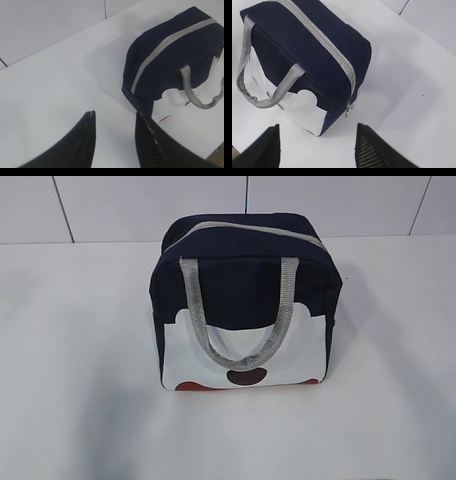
Operator: Robot, how far are your fingertips from the grey zipper at pixel (x=323, y=36)? Measure in inches. Reply in plain English.
Robot: Distance from the fingertips to the grey zipper at pixel (x=323, y=36): 9.1 inches.
Operator: Is the webbing handles at pixel (x=279, y=91) at a distance of less than 20 inches from the tips of the gripper fingers?
Robot: yep
